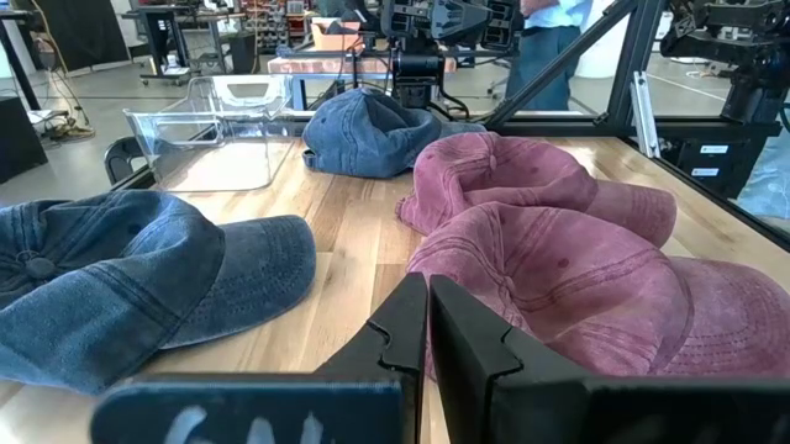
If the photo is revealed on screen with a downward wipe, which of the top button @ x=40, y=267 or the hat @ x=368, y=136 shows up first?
The hat
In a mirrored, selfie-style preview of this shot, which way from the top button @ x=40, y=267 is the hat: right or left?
Left
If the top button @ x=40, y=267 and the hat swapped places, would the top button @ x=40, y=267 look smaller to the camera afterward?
Yes
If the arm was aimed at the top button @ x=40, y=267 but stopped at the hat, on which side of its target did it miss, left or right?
Right
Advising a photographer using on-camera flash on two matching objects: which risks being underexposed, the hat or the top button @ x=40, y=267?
The hat
